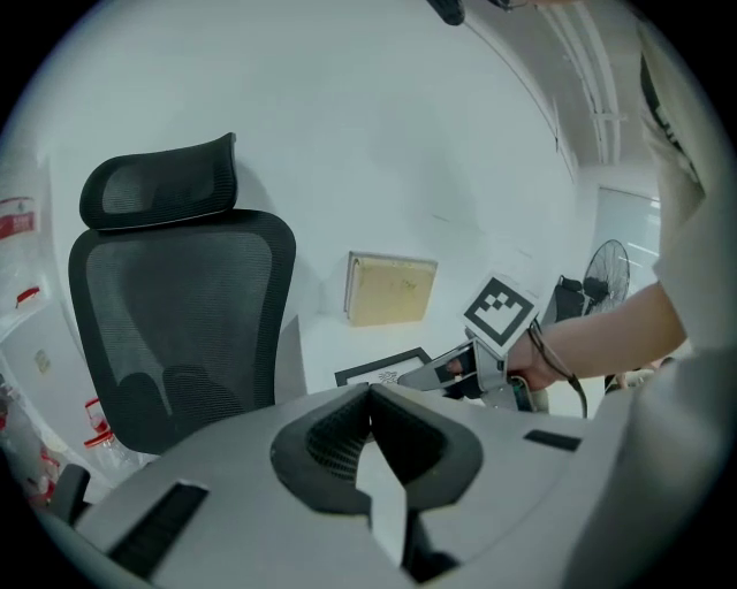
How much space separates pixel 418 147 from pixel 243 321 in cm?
59.6

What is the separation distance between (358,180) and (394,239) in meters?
0.183

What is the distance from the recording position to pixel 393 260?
41.4cm

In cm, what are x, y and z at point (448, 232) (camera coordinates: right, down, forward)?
(26.9, -20.9, 53.5)

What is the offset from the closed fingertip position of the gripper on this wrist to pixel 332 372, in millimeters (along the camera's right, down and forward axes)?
(-71, 81, 174)

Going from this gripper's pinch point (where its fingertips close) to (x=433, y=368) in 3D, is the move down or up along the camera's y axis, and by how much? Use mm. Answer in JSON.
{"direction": "down", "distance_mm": 42}

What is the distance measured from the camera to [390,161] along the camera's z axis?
38.3 centimetres

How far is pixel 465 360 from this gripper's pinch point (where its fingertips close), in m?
0.130

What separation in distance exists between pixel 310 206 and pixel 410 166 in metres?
0.294

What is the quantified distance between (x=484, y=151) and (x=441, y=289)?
56.9 centimetres

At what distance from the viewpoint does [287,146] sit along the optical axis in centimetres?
28.7

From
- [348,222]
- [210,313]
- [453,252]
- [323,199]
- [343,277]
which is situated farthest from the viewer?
[453,252]

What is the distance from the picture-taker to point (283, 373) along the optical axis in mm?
462

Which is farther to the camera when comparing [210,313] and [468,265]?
[468,265]

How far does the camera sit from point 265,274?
268 millimetres

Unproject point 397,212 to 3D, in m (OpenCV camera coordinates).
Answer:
(0.080, -0.226, 0.444)

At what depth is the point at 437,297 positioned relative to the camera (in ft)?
2.002

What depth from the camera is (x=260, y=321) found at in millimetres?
273

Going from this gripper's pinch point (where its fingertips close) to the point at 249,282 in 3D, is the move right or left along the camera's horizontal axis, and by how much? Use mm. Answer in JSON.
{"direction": "left", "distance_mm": 208}

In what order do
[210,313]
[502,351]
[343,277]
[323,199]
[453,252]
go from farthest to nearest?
[453,252] > [343,277] > [323,199] > [210,313] > [502,351]

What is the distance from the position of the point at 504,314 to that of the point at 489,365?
5.4 centimetres

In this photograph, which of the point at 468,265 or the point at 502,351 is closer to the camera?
the point at 502,351

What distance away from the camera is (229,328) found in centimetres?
25.0

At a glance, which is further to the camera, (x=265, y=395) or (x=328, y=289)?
(x=328, y=289)

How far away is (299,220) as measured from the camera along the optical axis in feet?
1.184

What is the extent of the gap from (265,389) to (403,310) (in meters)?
0.375

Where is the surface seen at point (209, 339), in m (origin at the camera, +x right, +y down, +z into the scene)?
(-0.275, 0.078, 0.233)
